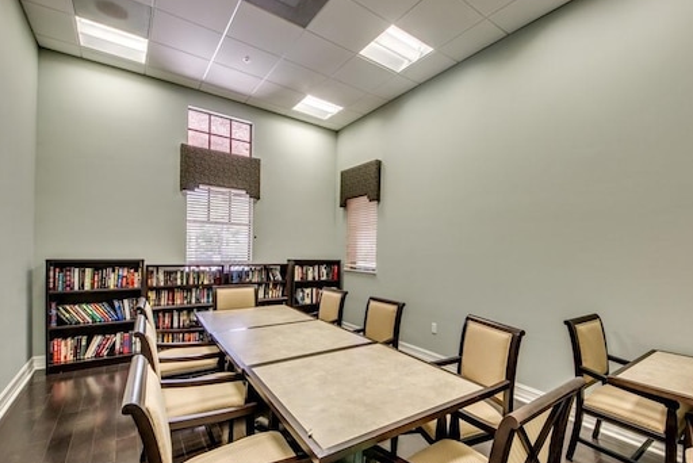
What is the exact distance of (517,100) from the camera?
3130 mm

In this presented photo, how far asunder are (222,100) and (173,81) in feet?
1.95

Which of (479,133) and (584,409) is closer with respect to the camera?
(584,409)

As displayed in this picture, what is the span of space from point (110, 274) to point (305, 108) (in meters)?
3.31

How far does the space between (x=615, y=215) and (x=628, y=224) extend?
11 centimetres

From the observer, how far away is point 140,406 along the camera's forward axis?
100 cm

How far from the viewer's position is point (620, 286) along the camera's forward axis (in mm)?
2288

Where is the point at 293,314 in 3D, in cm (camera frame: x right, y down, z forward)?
(-50, 81, 326)

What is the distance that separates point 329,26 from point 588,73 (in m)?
2.31

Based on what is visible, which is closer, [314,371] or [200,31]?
[314,371]

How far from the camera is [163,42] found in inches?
149

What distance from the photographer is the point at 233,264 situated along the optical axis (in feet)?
15.5

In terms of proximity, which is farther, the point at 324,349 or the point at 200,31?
the point at 200,31

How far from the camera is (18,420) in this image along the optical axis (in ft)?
8.82

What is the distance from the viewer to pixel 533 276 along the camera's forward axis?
2.85m

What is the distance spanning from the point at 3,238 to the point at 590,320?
14.9ft

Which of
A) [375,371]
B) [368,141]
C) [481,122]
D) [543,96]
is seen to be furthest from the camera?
[368,141]

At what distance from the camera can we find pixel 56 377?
141 inches

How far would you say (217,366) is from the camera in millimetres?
2689

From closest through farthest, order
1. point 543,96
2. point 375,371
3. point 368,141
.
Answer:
point 375,371 → point 543,96 → point 368,141

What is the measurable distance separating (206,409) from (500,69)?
3.76 meters

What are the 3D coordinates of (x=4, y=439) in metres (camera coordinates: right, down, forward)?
(-2.30, 1.42, 2.43)

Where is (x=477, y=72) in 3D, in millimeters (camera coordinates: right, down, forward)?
(1402, -1674, 3552)
